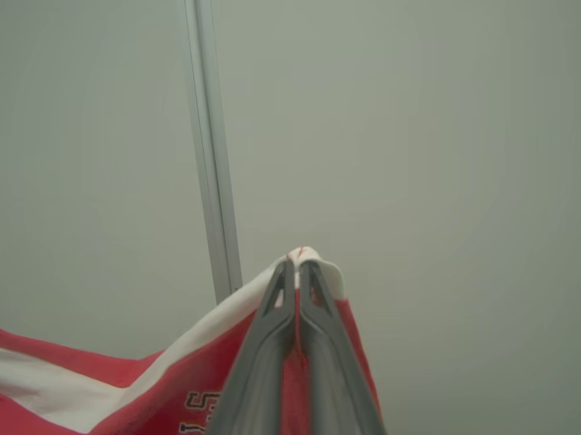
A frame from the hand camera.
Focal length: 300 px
Taking depth into account, the spot at pixel (x=285, y=206) and the spot at pixel (x=552, y=314) are 21.0 inches apart.
The spot at pixel (x=5, y=285) is at a depth of 31.5 inches.
Measured from the camera, the spot at pixel (x=552, y=314) is 20.3 inches away.
